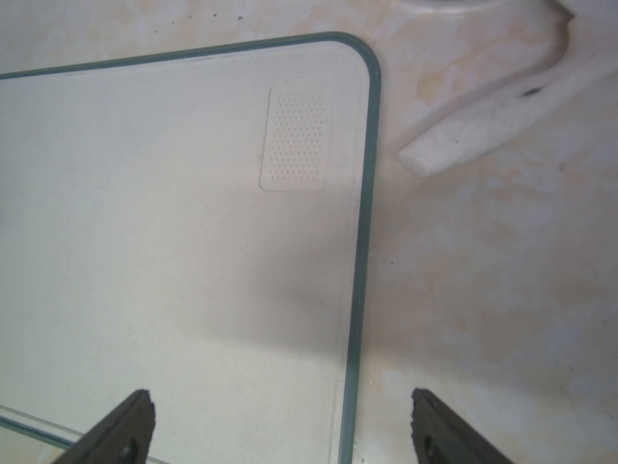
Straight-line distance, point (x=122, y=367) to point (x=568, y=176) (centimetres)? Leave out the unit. 28.4
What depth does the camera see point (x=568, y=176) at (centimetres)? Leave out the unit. 14.7
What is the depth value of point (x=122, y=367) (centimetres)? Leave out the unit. 16.4
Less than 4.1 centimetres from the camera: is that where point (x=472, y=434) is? no
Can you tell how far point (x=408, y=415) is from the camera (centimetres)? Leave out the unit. 13.9
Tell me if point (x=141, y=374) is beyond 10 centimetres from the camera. yes
